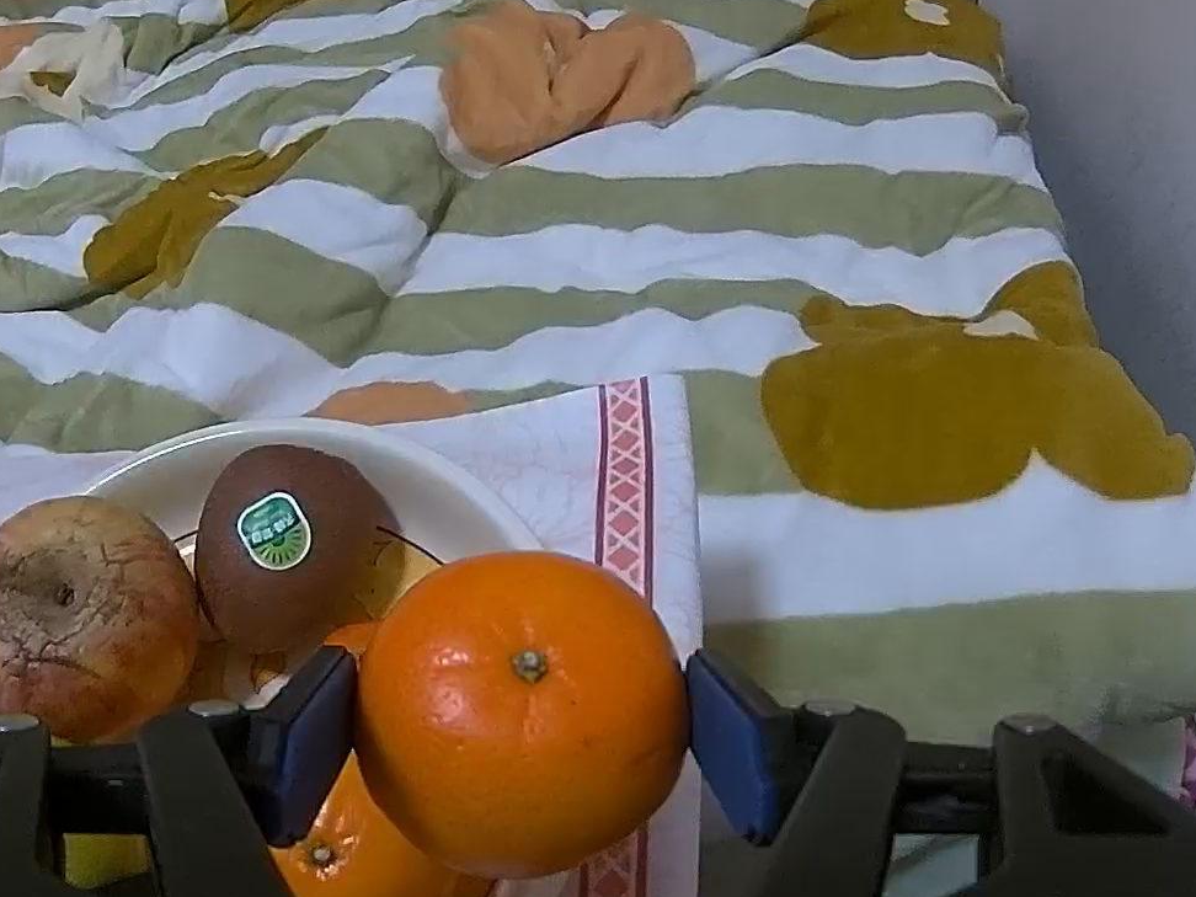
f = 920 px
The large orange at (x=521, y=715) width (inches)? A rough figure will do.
2 inches
